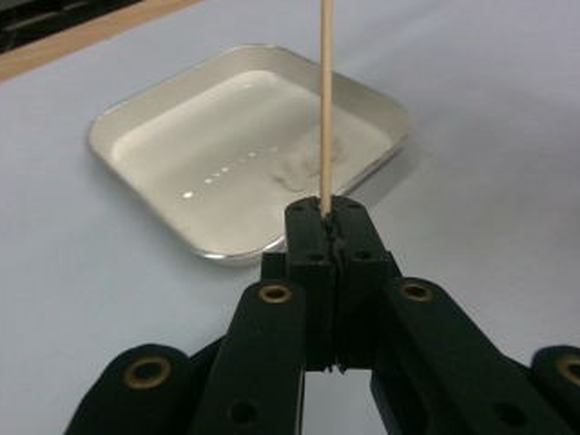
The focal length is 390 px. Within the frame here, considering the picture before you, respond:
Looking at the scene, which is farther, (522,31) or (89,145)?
(522,31)

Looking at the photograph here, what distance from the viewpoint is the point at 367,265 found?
0.253ft

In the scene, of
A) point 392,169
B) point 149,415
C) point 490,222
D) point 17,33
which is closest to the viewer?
point 149,415

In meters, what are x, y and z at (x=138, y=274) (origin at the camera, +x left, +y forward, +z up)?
(0.073, 0.188, -0.028)

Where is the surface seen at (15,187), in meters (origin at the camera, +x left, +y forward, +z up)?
(0.163, 0.230, 0.018)

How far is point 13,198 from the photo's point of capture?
8.82 inches

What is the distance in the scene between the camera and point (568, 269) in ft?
0.601

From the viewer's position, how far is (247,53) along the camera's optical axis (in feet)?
0.946

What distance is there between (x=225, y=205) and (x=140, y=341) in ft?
0.265

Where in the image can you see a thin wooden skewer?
[327, 100]

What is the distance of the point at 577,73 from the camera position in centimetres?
28.4

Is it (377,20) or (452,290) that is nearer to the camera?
(452,290)

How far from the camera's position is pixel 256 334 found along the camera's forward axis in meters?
0.062

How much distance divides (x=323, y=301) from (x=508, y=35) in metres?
0.341

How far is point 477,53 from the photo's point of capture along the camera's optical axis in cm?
30.6

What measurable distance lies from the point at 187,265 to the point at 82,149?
12.1 cm

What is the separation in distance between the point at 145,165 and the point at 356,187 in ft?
0.410

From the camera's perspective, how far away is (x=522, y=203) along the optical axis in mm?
209
